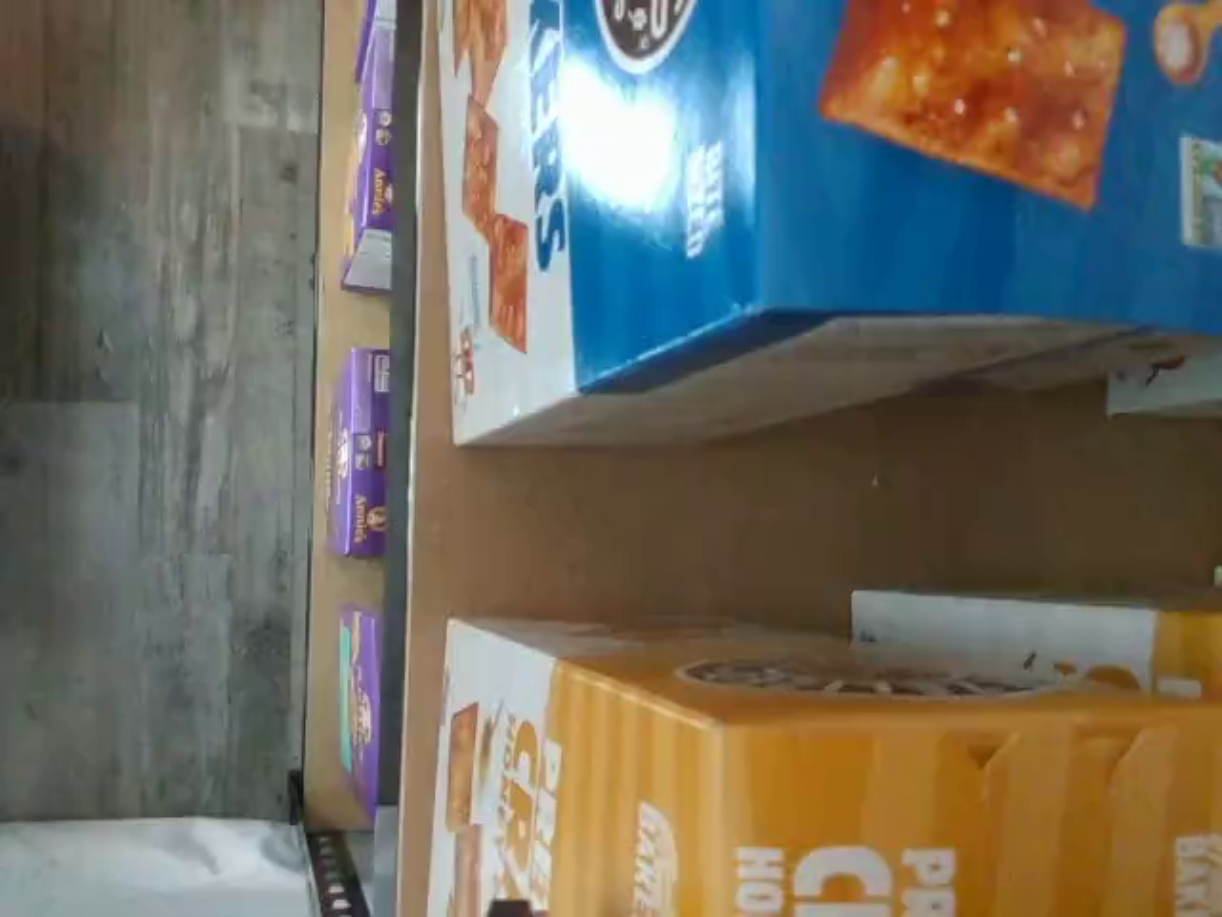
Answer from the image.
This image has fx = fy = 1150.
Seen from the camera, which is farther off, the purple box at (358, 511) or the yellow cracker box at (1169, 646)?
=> The purple box
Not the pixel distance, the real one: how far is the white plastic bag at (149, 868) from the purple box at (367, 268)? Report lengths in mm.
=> 488 mm
